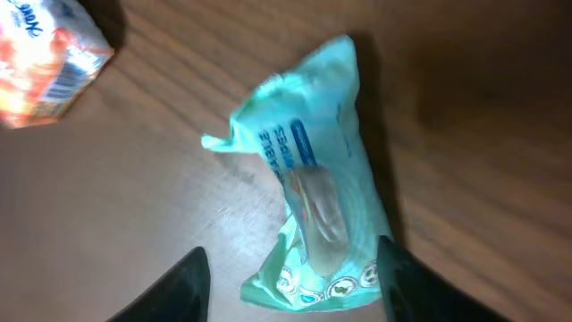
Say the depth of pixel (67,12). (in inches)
about 5.7in
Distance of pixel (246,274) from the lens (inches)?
about 7.0in
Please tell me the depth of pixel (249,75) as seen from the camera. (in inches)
about 5.9in
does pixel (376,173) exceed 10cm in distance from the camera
yes
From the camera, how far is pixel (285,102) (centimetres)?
about 11.3cm
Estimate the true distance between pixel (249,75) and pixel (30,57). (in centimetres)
about 10.9cm
